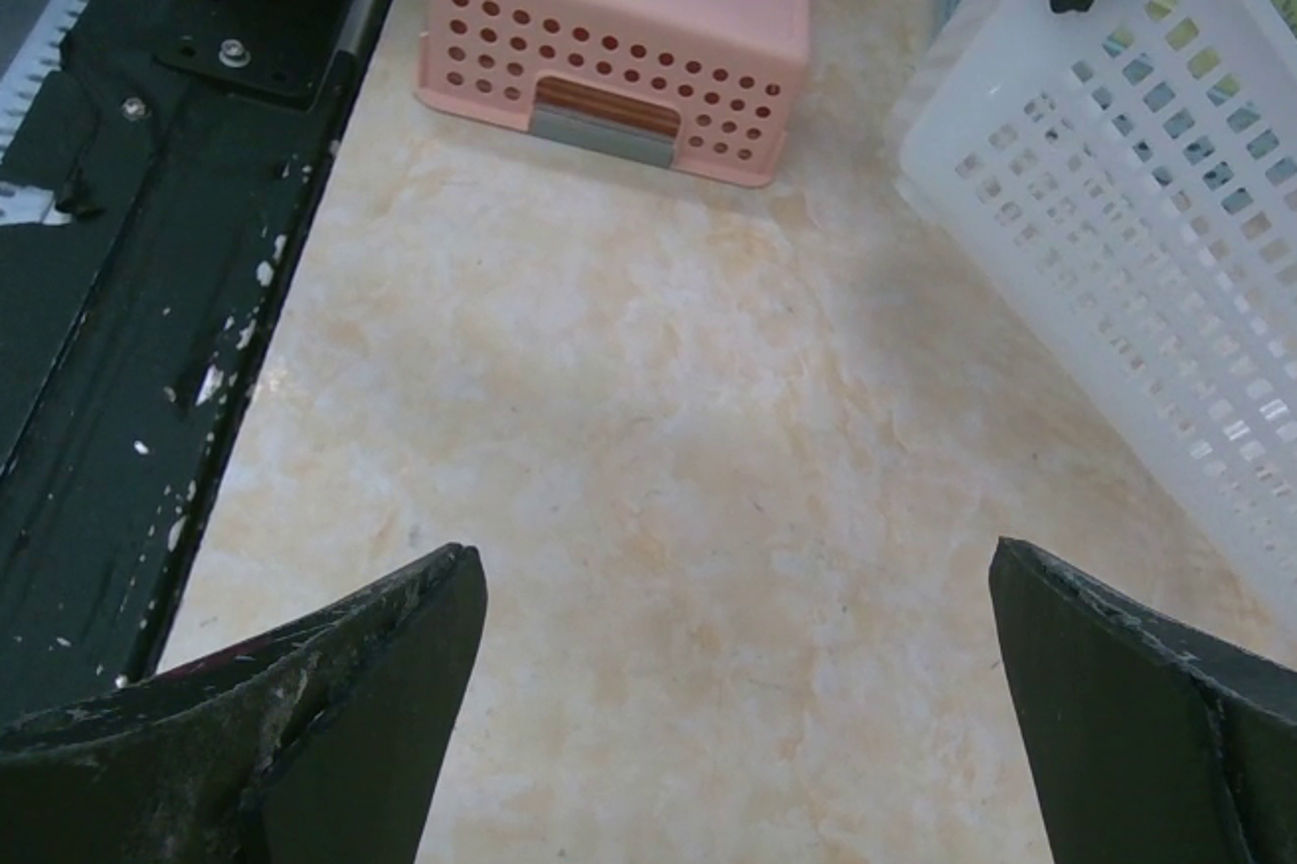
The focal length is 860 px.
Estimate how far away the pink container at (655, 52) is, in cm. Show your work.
True span ≈ 20.2 cm
Edges: (420, 79), (803, 79)
Span in pixels = 803 - 420 = 383 px
Depth = focal length * true span / span in pixels = 860 * 20.2 / 383 = 45.4 cm
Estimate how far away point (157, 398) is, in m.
0.35
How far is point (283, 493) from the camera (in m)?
0.35
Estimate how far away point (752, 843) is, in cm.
35.5
